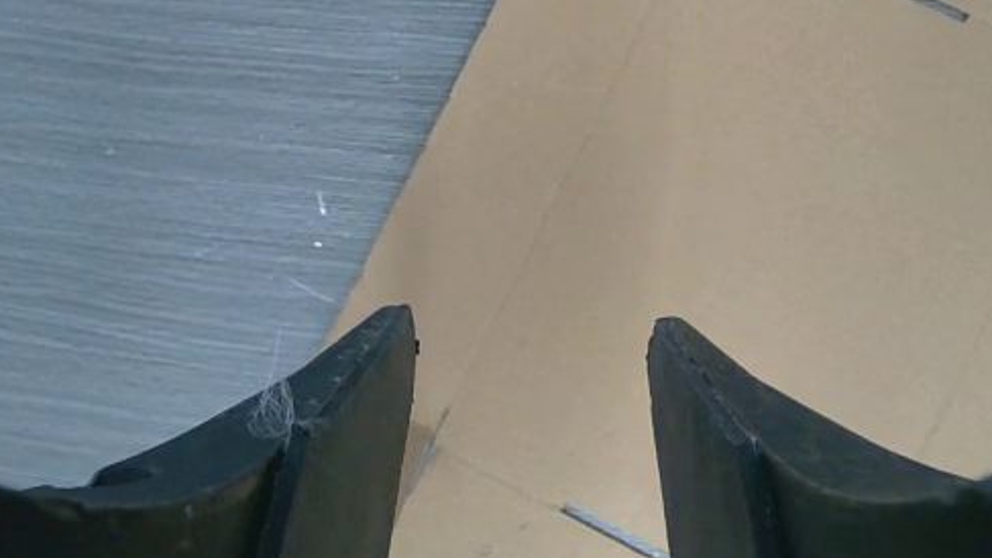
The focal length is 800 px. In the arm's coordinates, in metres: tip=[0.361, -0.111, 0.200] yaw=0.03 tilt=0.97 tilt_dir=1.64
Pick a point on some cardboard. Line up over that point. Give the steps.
Cardboard: pixel (785, 100)
Going straight down, the gripper lands at: (554, 310)
Error right in the picture ~ 0.097 m
Error up in the picture ~ 0.087 m
Picture right, in the arm's axes = (cos(yaw), sin(yaw)) = (cos(0.03), sin(0.03)) = (1.000, 0.030)
Picture up, in the arm's axes = (-sin(yaw), cos(yaw)) = (-0.030, 1.000)
Move = error right * picture right + error up * picture up = 0.097 * (1.000, 0.030) + 0.087 * (-0.030, 1.000) = (0.094, 0.090) m
Goal = tip + move = (0.361, -0.111) + (0.094, 0.090) = (0.455, -0.021) m
Distance to move = sqrt(0.094**2 + 0.090**2) = 0.130 m
Already lined up (within 0.02 m)? 0.130 >= 0.02, so no
